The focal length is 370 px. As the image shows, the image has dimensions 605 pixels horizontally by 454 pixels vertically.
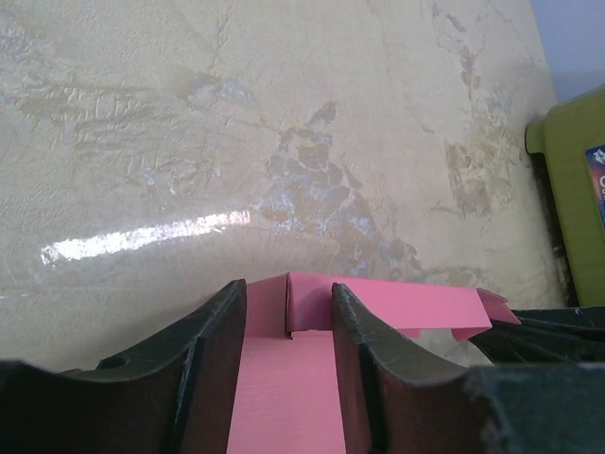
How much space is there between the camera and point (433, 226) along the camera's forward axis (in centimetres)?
34.2

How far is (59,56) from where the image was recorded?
7.06 inches

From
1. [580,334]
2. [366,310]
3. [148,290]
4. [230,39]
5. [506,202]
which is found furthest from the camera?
[506,202]

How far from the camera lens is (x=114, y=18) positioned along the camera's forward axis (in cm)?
19.8

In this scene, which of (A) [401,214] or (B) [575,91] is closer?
(A) [401,214]

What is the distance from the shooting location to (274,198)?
9.51 inches

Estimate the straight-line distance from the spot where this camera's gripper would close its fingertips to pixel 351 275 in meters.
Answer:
0.13

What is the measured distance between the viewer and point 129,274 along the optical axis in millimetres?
182

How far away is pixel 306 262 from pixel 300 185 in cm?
5.3

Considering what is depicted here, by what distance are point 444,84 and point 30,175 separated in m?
0.38

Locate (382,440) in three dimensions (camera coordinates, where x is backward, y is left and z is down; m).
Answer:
(-0.060, -0.012, 0.035)

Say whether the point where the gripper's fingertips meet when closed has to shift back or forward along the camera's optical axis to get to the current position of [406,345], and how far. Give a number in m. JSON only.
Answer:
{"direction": "back", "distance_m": 0.064}

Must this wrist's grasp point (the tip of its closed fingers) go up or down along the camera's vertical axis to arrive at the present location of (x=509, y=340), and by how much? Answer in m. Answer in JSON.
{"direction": "down", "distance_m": 0.045}

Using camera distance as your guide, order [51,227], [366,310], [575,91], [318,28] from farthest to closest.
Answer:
1. [575,91]
2. [318,28]
3. [51,227]
4. [366,310]

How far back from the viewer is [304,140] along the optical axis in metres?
0.27

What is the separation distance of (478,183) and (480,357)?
7.22 inches

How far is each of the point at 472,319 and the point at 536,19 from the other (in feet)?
2.15

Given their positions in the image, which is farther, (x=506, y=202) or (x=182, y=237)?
(x=506, y=202)

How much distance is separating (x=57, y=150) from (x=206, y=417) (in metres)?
0.15

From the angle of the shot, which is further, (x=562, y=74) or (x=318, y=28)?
(x=562, y=74)

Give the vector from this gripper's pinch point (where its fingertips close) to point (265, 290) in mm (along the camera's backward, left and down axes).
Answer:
(-26, 12, 4)

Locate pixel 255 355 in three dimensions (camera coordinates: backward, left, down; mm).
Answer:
(-215, 31, 73)

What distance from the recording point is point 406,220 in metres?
0.32

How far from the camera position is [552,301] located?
47.1 cm

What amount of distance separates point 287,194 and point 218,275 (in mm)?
73

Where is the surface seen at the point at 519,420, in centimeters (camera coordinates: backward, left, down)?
(-3.0, -1.8, 1.6)

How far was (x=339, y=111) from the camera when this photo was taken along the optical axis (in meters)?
0.29
